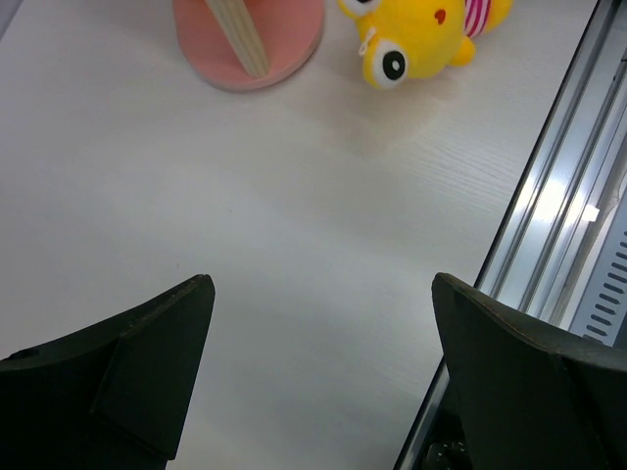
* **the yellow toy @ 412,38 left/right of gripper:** Right.
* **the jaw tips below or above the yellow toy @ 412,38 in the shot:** Below.
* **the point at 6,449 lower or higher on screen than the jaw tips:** Lower.
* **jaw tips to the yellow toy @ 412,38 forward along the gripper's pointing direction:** 9.6 in.
